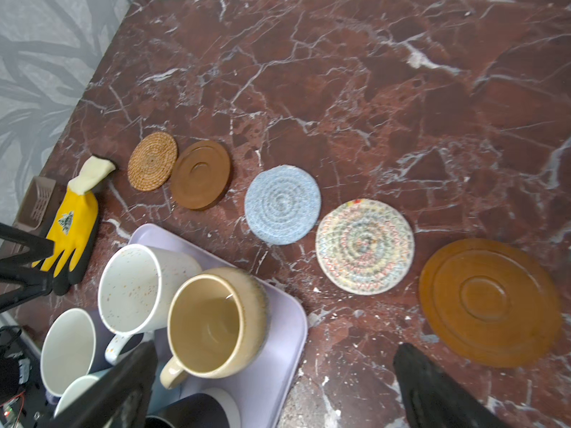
Operator: Can you estimate how wide the blue coaster at 282,197 actually is, in inches? Tell me briefly.
Robot: Looks like 4.2 inches.
Operator: What is the depth value of the lilac tray, in inches? Tell me briefly.
Robot: Depth: 11.2 inches.
Operator: Between the amber-brown coaster at 489,297 and the white cup at 146,272, which is nearer the lens? Tell me briefly.
Robot: I'd say the amber-brown coaster.
Operator: Could you work out the distance between the blue coaster at 282,197 and the amber-brown coaster at 489,297, in inches? Tell me briefly.
Robot: About 9.4 inches, straight-line.
